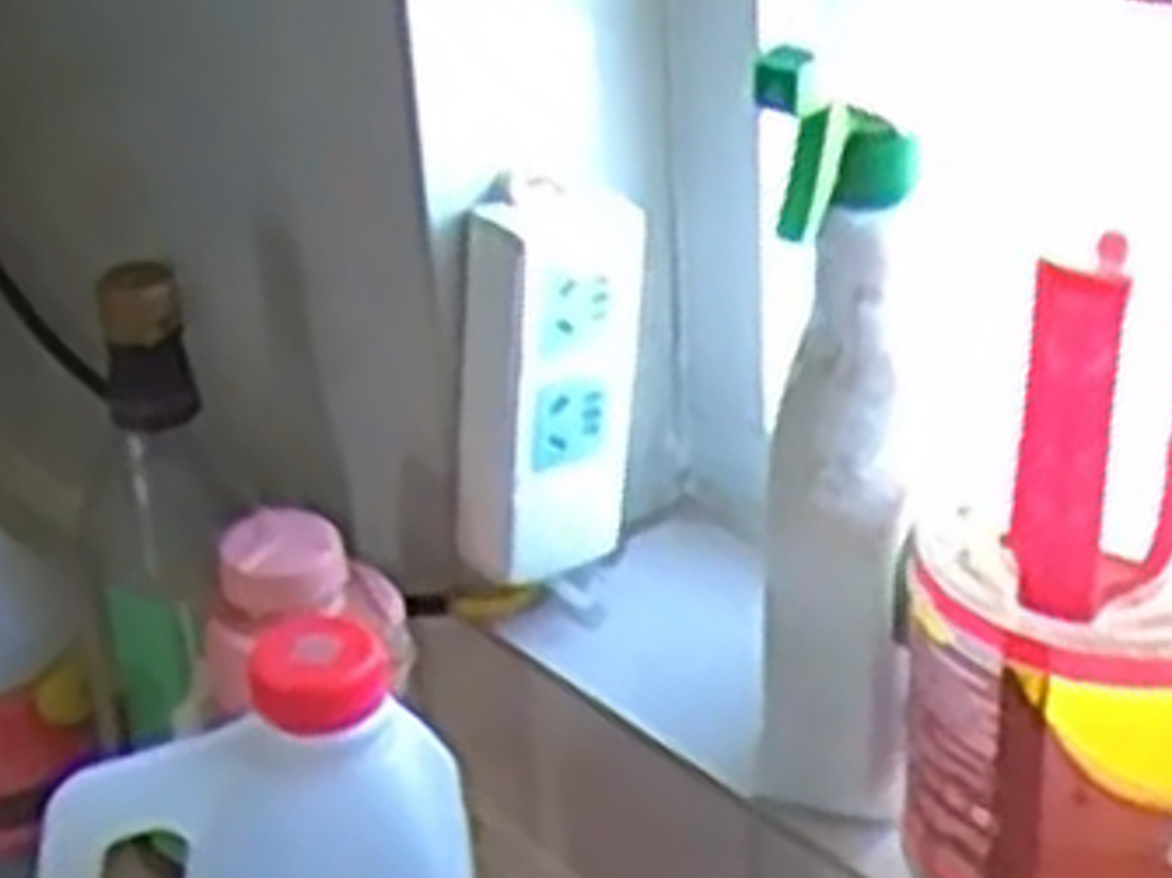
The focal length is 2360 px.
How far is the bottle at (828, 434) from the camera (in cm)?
65.9
